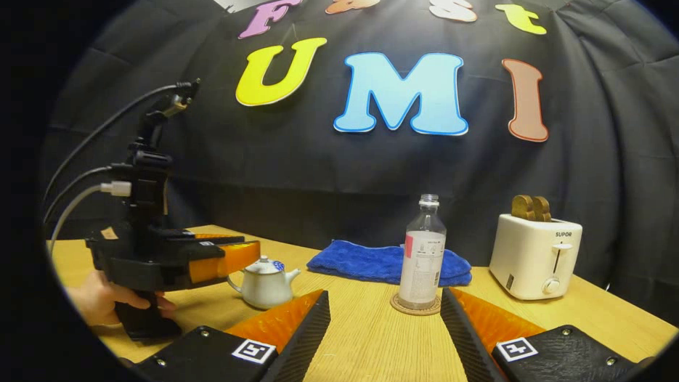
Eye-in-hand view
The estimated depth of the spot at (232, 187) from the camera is 0.68 m.
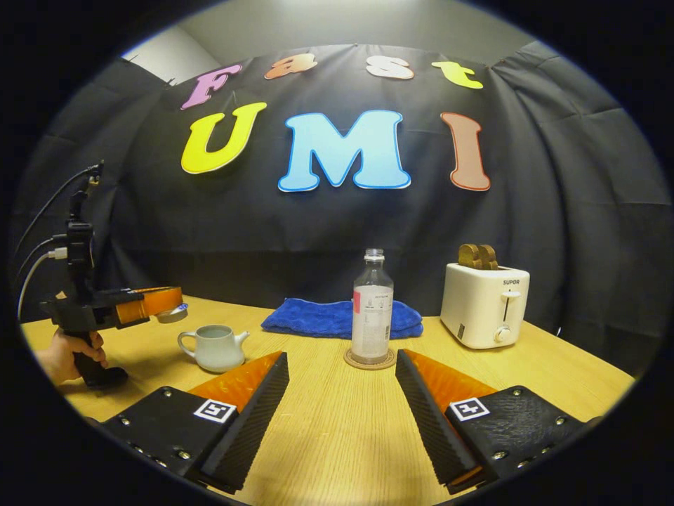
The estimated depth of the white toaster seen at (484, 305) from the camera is 0.30 m.
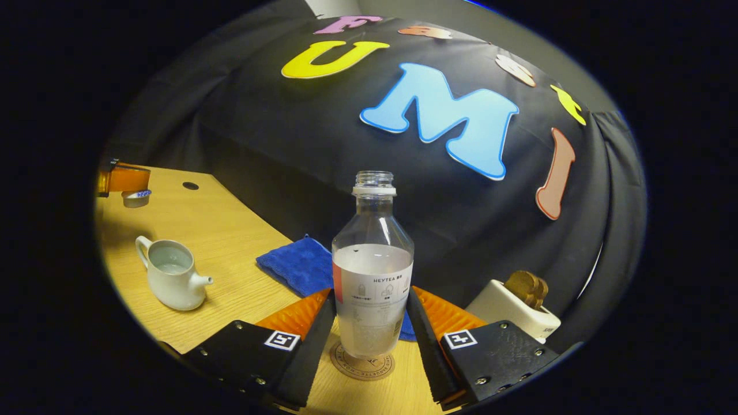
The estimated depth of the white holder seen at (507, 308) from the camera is 0.18 m.
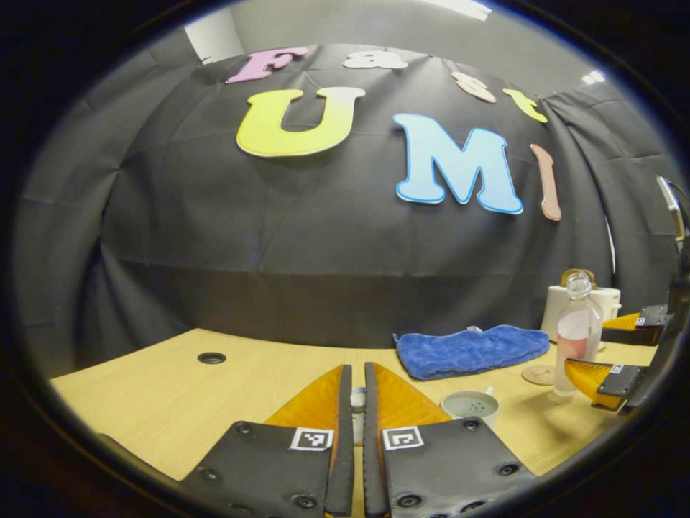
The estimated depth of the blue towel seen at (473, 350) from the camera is 0.38 m.
